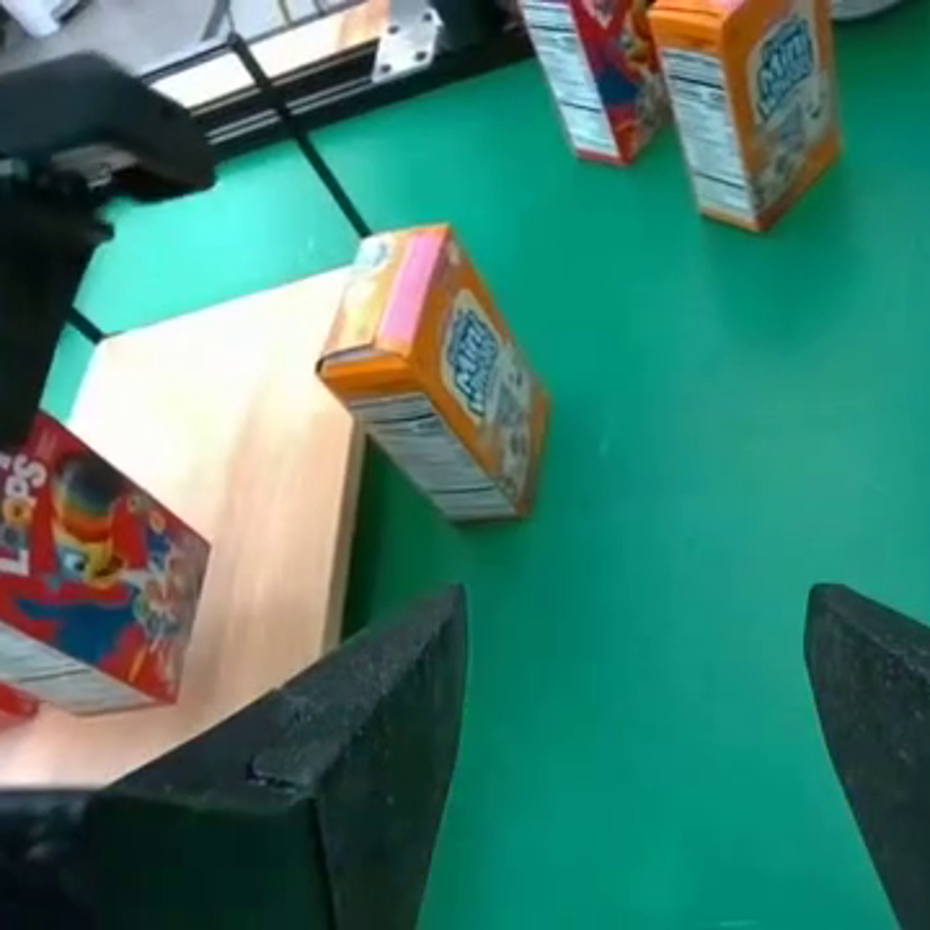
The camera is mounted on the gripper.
Prompt: Can you tell how far the red box at pixel (1, 554) is from the camera in m? Just the number.
Response: 0.261

Prompt: how far is the red box at pixel (1, 554) off the gripper centerline, left or right in m? Just the number. Positive means left.
Response: +0.187

